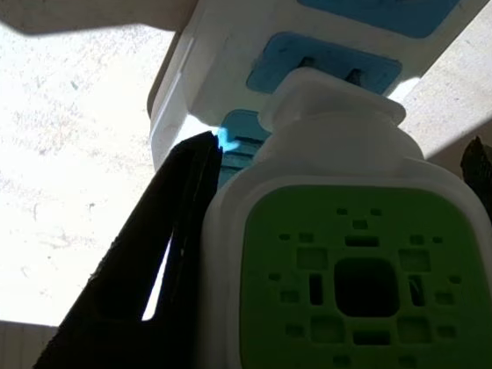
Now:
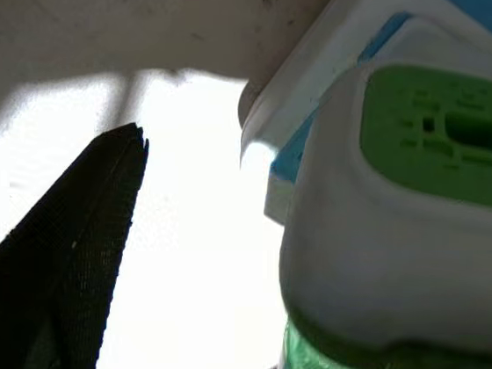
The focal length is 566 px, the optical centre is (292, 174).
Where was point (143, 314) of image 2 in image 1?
[47, 264]
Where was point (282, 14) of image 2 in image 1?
out of view
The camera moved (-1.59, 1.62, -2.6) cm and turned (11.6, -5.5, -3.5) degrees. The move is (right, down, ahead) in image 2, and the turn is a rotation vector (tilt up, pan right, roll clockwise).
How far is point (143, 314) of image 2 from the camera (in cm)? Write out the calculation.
In image 1: (47, 264)
Lens distortion: small
Without the rotation = (47, 264) rotated by (-11.6, 5.5, 3.5) degrees = (90, 367)
Parallax in x = 90 - 143 = -53 px
Pixels from centre = 90 - 292 = -202 px
Depth = (focal length * move right - pixels from centre * move ahead) / parallax = (566 * (-1.59) - (-202) * (-2.6)) / (-53) = (-899.94 - 525.2) / (-53) = -1425.14 / (-53) = 26.9 cm
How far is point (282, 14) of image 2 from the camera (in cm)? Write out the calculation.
In image 1: out of view, so can't triangulate
Depth ≈ 16.3 cm
